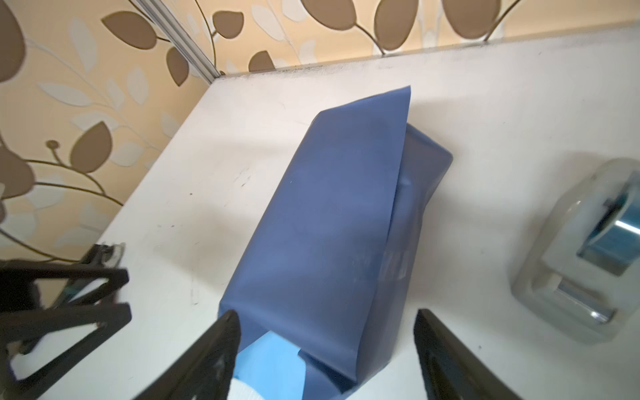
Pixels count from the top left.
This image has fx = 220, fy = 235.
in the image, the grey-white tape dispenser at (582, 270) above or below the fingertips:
above
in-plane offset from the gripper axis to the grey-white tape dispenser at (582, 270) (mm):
173 to the right / 22 down
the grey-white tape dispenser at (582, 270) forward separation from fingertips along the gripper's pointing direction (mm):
53
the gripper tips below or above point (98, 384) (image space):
above
